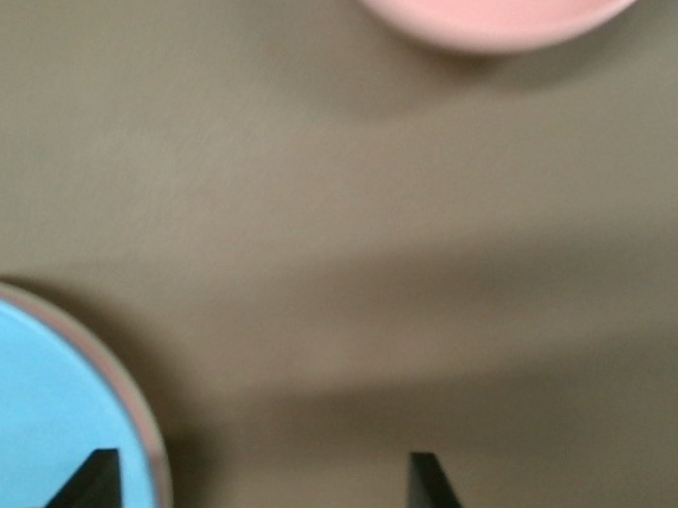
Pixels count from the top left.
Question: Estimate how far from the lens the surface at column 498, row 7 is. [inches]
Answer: It's 9 inches away.

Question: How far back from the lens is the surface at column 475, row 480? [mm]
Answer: Looks like 253 millimetres.

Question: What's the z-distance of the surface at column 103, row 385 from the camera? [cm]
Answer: Estimated at 21 centimetres.

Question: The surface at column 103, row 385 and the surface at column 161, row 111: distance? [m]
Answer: Close to 0.12 metres.

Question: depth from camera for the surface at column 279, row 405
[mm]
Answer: Maybe 253 millimetres.

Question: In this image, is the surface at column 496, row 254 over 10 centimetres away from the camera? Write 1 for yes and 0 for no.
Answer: 1

